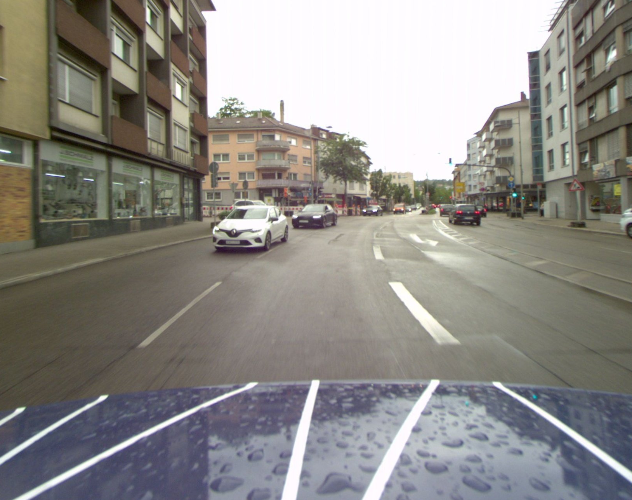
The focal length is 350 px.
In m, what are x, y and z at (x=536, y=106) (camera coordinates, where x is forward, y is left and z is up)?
(32.63, -21.34, 13.91)

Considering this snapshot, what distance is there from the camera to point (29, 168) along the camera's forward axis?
10431 millimetres

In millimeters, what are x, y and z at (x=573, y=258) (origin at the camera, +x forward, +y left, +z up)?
(9993, -7187, -197)

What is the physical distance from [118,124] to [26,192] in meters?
4.80

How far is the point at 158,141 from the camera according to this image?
60.4 ft

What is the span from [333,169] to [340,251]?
39.5 m

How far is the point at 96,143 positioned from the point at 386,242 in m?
11.7

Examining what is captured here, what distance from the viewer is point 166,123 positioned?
18.8m

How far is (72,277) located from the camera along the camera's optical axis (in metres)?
8.15

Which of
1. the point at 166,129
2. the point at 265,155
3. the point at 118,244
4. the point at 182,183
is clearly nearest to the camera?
the point at 118,244

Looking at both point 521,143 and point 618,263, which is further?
point 521,143

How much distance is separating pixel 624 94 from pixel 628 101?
0.44 meters

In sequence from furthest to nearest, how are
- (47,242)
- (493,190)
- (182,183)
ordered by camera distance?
(493,190) > (182,183) > (47,242)

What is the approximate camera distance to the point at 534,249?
1200 centimetres

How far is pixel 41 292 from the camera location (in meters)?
6.83

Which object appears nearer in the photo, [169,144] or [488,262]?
[488,262]

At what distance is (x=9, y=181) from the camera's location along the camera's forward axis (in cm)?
977

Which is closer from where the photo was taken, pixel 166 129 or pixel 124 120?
pixel 124 120

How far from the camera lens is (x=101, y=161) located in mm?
14053

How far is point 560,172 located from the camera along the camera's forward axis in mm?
29509

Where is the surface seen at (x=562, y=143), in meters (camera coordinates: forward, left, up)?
(28.45, -20.50, 8.86)

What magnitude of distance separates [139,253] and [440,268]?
8807 mm

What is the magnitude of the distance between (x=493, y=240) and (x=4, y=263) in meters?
16.3
